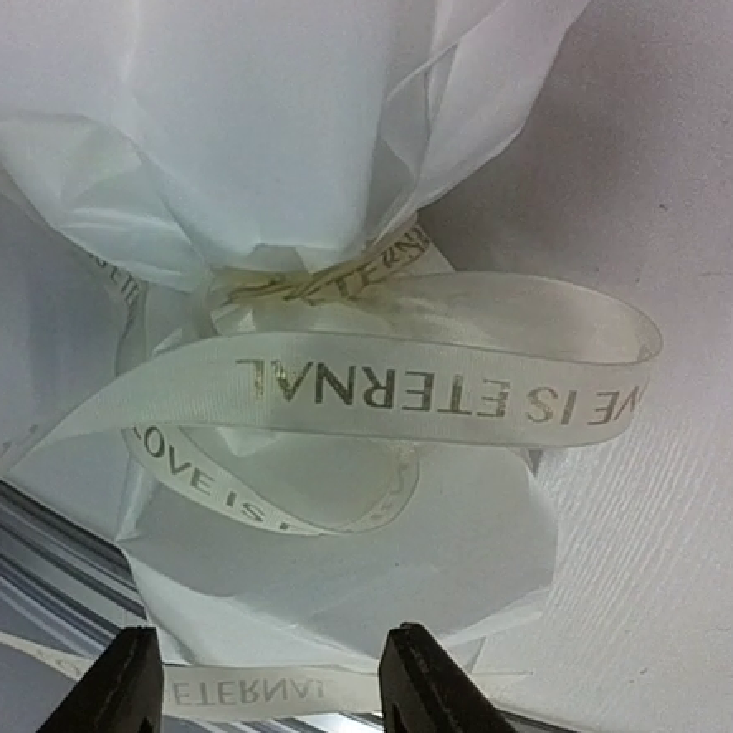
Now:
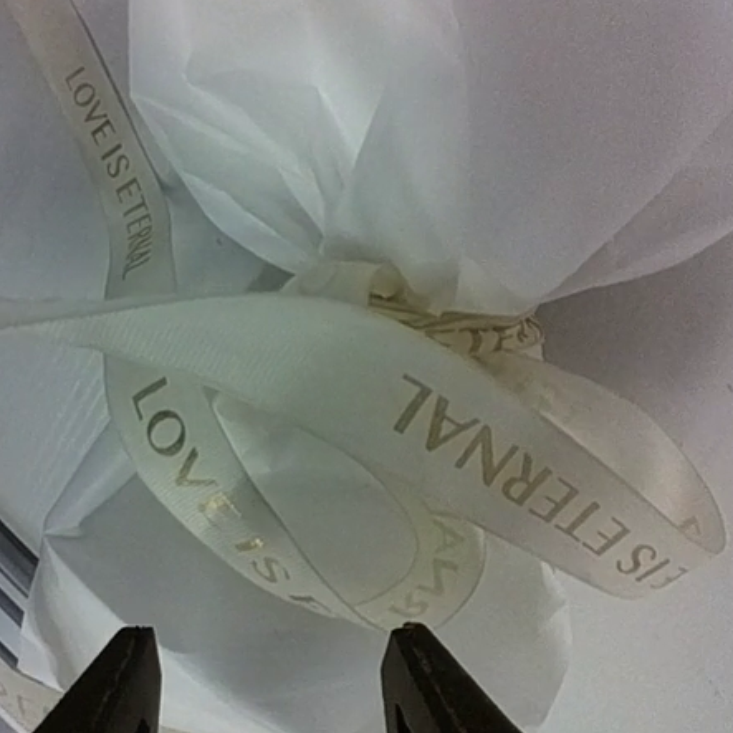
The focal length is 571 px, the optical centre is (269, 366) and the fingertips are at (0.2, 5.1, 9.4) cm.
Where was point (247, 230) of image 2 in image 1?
[169, 278]
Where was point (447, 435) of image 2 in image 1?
[295, 384]
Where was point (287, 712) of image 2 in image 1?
[329, 623]
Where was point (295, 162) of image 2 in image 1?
[162, 222]
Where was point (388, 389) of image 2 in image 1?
[233, 376]
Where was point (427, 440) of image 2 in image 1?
[283, 394]
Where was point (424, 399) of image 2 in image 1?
[262, 368]
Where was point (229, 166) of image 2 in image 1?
[135, 240]
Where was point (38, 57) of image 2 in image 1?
[15, 202]
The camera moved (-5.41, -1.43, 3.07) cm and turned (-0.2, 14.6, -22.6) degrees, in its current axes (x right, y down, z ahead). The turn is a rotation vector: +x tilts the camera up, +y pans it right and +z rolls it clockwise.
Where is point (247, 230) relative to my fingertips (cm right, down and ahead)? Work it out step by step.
Match in image 1: (169, 278)
Lens distortion: small
Without the rotation = (169, 278) rotated by (0.2, -14.6, 22.6) degrees = (59, 206)
Shift in x = 59 - 247 = -188 px
Pixels from centre = 59 - 269 = -210 px
Depth = (focal length * move right - pixels from centre * move ahead) / shift = (571 * (-5.41) - (-210) * 3.07) / (-188) = (-3089.11 - (-644.7)) / (-188) = -2444.41 / (-188) = 13.0 cm
Right of the camera = (x - centre x) * depth / focal length = (247 - 269) * 13.0 / 571 = -0.5 cm
Down from the camera = (y - centre y) * depth / focal length = (230 - 366) * 13.0 / 571 = -3.1 cm
From the fingertips = (right, down, depth) - fingertips = (-0.5, -3.1, 13.0) - (0.2, 5.1, 9.4) = (-0.7, -8.2, 3.6) cm
If I closed now, would that point be between the fingertips? no
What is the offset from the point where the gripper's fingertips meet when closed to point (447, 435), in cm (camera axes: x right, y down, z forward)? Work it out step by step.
Match in image 1: (295, 384)
Lens distortion: small
Without the rotation = (295, 384) rotated by (0.2, -14.6, 22.6) degrees = (143, 362)
Shift in x = 143 - 447 = -304 px
Pixels from centre = 143 - 269 = -126 px
Depth = (focal length * move right - pixels from centre * move ahead) / shift = (571 * (-5.41) - (-126) * 3.07) / (-304) = (-3089.11 - (-386.82)) / (-304) = -2702.29 / (-304) = 8.9 cm
Right of the camera = (x - centre x) * depth / focal length = (447 - 269) * 8.9 / 571 = 2.8 cm
Down from the camera = (y - centre y) * depth / focal length = (435 - 366) * 8.9 / 571 = 1.1 cm
From the fingertips = (right, down, depth) - fingertips = (2.8, 1.1, 8.9) - (0.2, 5.1, 9.4) = (2.6, -4.0, -0.5) cm
If I closed now, would that point be between the fingertips? no
